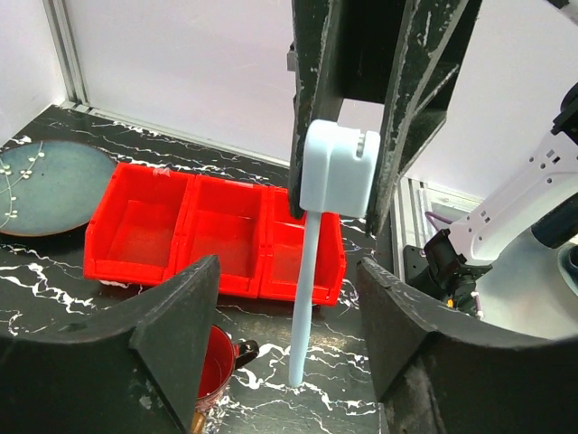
<question>If I'm looking through this camera, how far away is pixel column 138, row 398? A rough figure will do. Say it as you would aloud.</question>
<answer>Seven centimetres</answer>
<question>Depth check: which is nearer the camera, pixel column 410, row 128 or pixel column 546, row 292?</question>
<answer>Pixel column 410, row 128</answer>
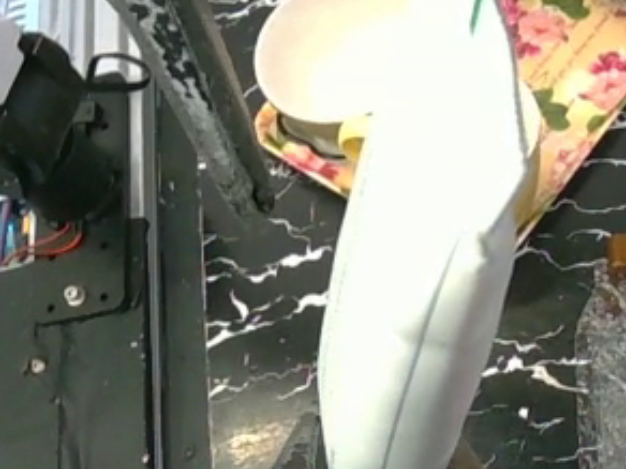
<question>If I'm looking through this camera, how far away is pixel column 80, row 298? A rough figure will do. Say it as you would aloud.</question>
<answer>Fifty-nine centimetres</answer>
<question>Depth check: which is nearer the camera, pixel column 230, row 324 or pixel column 404, row 240?</question>
<answer>Pixel column 404, row 240</answer>
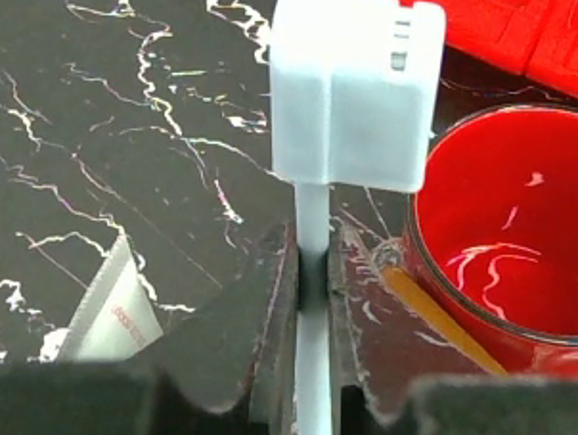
<question>If I'm looking through this camera, how far away is pixel column 563, row 361? A rough figure will do. Say it as you would aloud.</question>
<answer>Twenty-one centimetres</answer>
<question>Depth check: which is nearer the camera, pixel column 213, row 213 or pixel column 381, row 322?</question>
<answer>Pixel column 381, row 322</answer>
